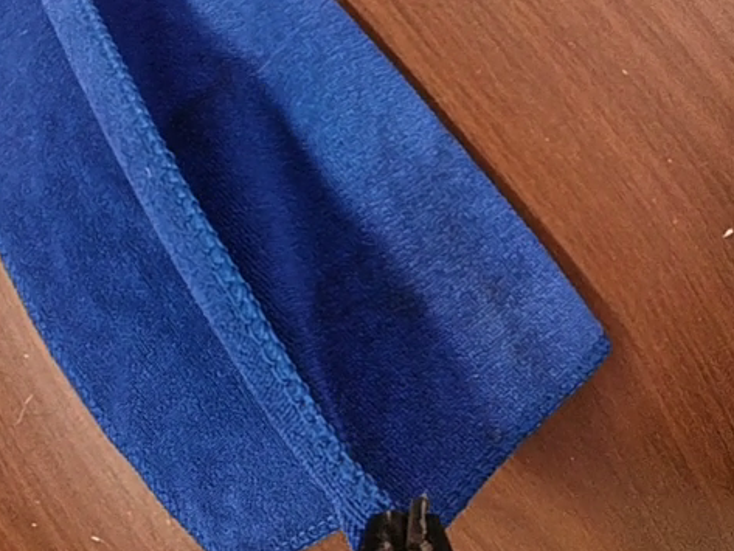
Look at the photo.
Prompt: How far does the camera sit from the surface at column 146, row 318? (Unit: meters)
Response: 0.169 m

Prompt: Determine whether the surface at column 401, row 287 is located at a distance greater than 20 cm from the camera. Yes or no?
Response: No

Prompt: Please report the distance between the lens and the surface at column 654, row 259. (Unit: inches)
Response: 6.5 in

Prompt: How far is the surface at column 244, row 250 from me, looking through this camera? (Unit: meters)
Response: 0.168 m

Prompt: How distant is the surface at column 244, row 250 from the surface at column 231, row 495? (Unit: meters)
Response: 0.084 m

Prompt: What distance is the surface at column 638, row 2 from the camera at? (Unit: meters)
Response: 0.166 m

